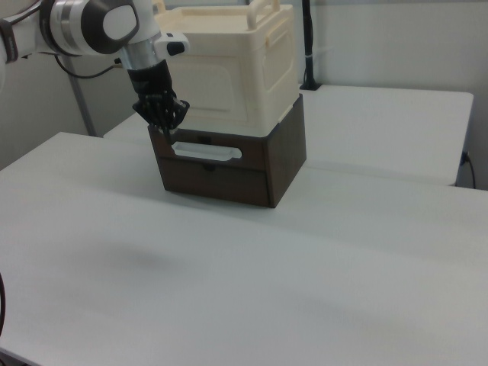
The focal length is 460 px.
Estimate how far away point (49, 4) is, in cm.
74.6
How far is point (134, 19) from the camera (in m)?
0.76
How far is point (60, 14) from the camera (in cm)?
72.6
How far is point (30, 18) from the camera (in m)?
0.75
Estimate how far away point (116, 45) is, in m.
0.75
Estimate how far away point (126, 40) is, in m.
0.76
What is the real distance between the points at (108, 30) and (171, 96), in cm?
20.1
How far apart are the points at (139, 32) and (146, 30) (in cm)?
1.4
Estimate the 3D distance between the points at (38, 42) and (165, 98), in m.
0.24
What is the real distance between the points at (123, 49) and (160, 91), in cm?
10.1
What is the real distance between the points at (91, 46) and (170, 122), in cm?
24.9
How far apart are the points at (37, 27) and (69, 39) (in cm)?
6.7
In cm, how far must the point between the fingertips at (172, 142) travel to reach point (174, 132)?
3.0
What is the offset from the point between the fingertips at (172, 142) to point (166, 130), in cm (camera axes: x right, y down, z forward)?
-0.8, -2.3, -2.8
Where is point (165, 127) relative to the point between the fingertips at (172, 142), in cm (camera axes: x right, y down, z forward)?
-1.0, -2.6, -3.5
